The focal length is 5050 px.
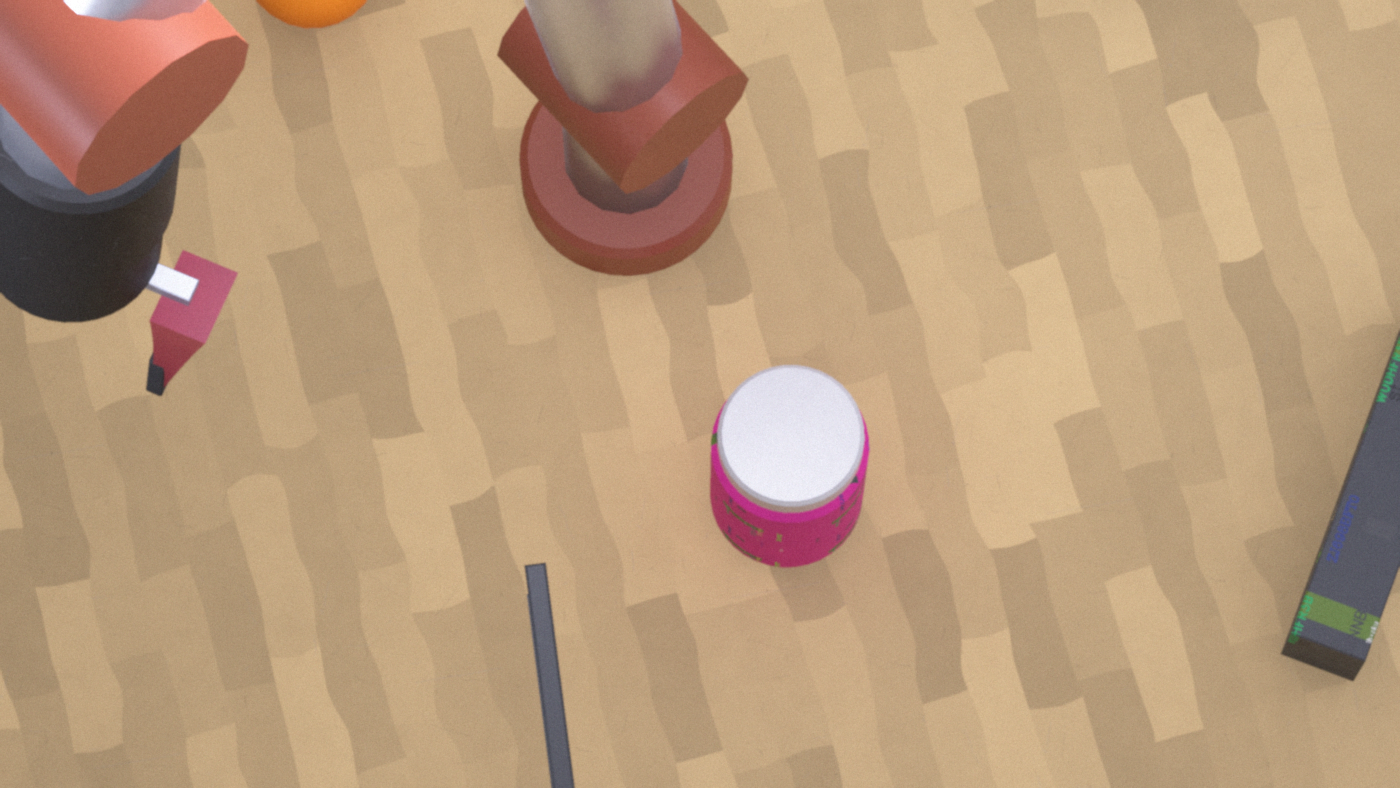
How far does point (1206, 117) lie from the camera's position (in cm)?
240.3

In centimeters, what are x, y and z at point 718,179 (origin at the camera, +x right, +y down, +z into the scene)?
(0.9, -10.0, 235.7)

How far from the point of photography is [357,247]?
93.85 inches

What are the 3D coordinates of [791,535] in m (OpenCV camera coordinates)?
(0.041, 0.064, 2.278)

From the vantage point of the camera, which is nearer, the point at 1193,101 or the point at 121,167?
the point at 121,167

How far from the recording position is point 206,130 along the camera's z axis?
7.872 feet

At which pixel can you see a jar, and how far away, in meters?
[788, 466], 2.241 meters

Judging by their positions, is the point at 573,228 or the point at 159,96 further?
the point at 573,228

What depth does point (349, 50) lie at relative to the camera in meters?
2.410

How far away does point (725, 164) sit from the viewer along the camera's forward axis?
7.742 ft

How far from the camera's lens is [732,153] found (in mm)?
2364

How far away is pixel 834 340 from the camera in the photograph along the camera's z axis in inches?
93.40

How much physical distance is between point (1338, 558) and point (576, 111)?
407 mm

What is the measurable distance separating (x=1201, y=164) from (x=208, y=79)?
0.797m

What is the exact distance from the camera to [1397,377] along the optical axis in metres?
2.323

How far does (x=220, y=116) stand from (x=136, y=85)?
736mm

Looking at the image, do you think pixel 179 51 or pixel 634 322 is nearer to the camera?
pixel 179 51

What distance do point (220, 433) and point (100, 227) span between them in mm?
584
